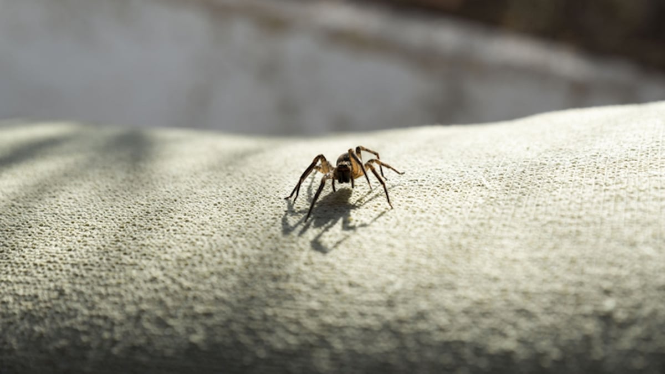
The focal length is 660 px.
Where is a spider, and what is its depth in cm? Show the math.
Location: (343, 172)
Opposite edges: (284, 198), (402, 172)
Size in the image = √((402 - 284)² + (198 - 172)²) = 121 px
True size ≈ 2.2 cm
Depth = focal length · true size / size in the image = 660 · 2.2 / 121 = 12.0 cm
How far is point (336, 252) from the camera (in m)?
0.101
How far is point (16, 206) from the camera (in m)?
0.123
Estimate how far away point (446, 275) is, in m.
0.093
